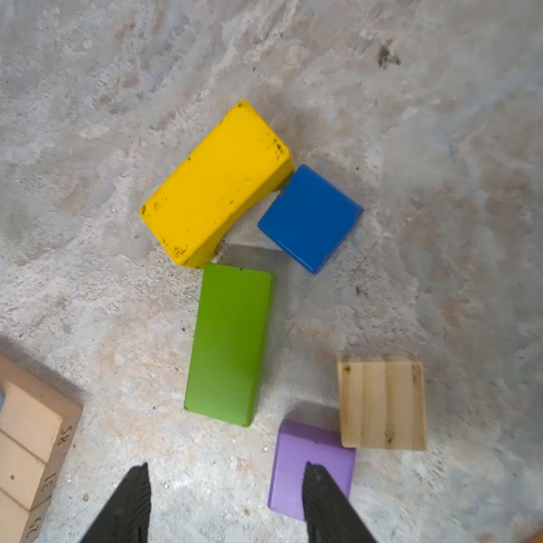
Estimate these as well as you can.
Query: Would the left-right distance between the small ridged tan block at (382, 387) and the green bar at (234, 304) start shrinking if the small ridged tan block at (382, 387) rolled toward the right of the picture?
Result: no
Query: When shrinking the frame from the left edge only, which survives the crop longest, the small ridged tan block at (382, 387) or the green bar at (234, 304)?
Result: the small ridged tan block
